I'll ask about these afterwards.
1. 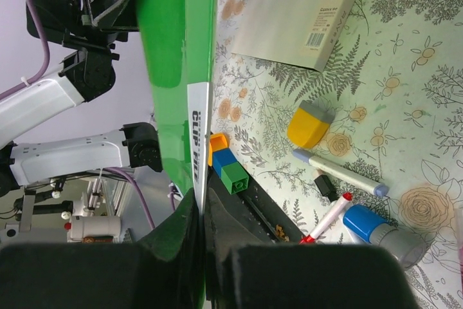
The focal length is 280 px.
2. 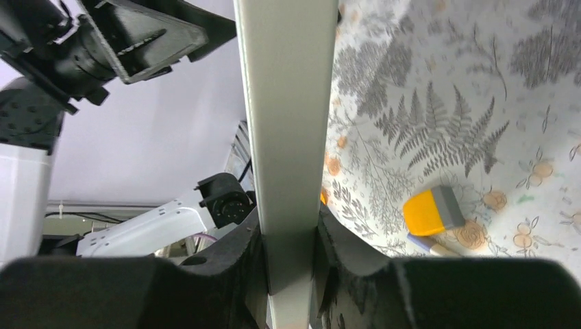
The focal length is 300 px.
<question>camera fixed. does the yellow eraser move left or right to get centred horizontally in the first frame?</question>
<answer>Left</answer>
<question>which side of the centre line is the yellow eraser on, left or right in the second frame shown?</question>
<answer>Right</answer>
